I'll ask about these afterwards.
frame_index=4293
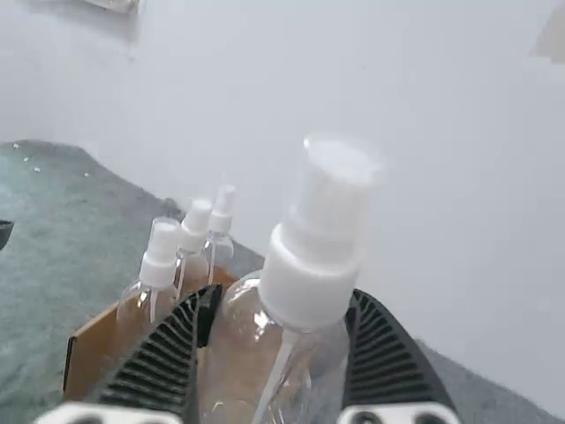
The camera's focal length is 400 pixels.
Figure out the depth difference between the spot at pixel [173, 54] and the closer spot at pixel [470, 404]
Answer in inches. 5.5
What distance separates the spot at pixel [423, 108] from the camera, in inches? 18.6
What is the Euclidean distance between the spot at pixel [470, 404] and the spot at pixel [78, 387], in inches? 16.6
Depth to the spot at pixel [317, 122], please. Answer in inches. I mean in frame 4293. 20.8
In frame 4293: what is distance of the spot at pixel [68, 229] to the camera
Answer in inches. 19.7
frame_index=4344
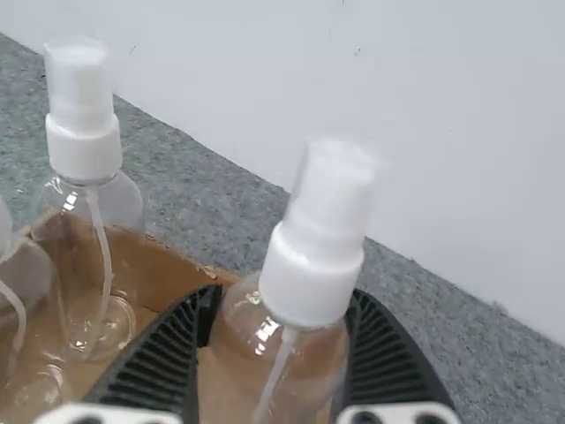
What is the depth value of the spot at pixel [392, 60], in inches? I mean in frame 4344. 10.8
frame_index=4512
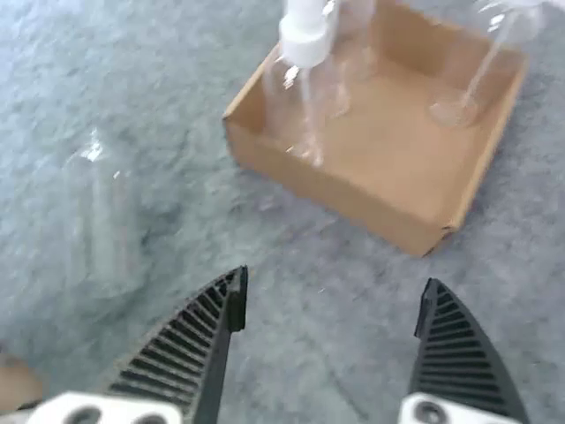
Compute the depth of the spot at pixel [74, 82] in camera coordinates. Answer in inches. 13.9
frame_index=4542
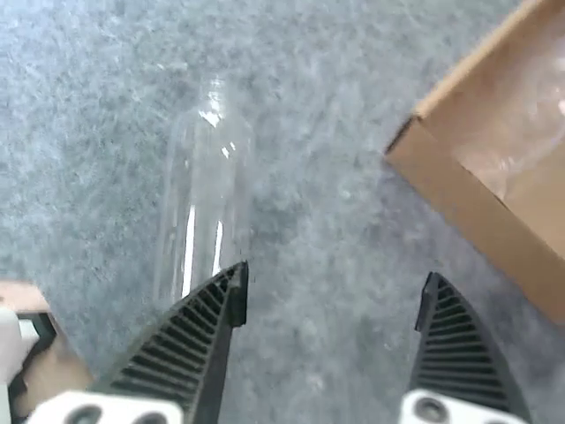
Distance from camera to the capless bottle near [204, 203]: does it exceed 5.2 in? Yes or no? Yes
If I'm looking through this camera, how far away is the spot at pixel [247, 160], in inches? 9.2
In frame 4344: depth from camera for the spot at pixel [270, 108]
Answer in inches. 13.2
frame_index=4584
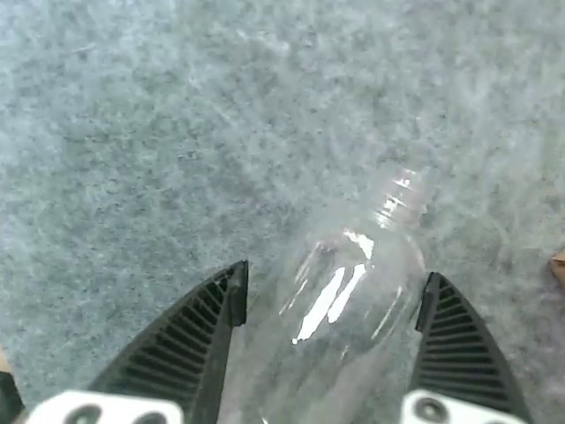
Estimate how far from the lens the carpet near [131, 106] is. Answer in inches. 6.2
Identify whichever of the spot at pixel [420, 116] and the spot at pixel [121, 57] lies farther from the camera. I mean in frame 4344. spot at pixel [121, 57]
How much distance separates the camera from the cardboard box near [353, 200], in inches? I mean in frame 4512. 10.5
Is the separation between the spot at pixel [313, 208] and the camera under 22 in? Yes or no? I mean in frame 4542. Yes
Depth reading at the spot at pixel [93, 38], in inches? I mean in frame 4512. 14.8
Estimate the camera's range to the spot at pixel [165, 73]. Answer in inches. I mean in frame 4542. 9.8
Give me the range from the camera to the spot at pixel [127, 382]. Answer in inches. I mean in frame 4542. 3.2
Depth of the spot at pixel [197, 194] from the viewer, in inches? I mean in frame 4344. 13.4
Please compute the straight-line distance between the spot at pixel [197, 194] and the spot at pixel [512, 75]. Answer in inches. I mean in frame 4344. 9.6
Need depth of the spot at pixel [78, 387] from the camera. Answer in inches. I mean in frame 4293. 11.6
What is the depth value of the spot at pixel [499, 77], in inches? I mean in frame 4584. 6.6
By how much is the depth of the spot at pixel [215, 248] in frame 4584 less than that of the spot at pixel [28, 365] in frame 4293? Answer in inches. 6.0
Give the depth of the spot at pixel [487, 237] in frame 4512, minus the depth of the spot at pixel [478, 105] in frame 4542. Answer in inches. 1.8
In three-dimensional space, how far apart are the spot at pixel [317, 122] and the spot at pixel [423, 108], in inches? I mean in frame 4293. 5.2
